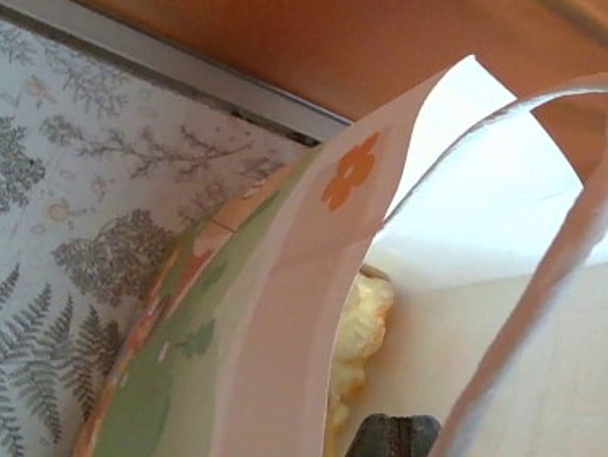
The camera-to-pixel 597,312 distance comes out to 21 cm.
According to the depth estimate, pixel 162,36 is 43 cm from the camera.
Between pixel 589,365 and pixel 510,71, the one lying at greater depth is pixel 510,71.
